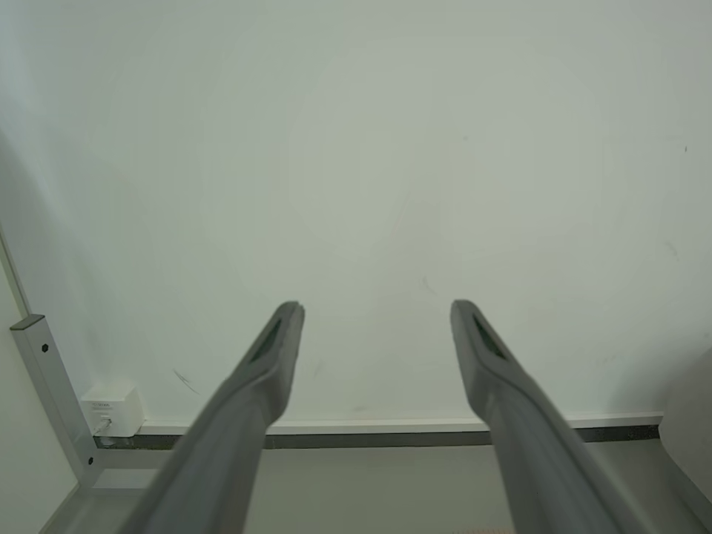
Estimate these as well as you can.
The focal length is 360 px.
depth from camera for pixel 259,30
about 514 mm
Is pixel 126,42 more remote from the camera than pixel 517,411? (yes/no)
yes
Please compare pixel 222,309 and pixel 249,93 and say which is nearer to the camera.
pixel 249,93
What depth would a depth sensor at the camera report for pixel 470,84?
about 529 mm
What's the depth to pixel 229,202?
about 593 mm
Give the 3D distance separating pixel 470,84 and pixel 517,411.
about 561 mm
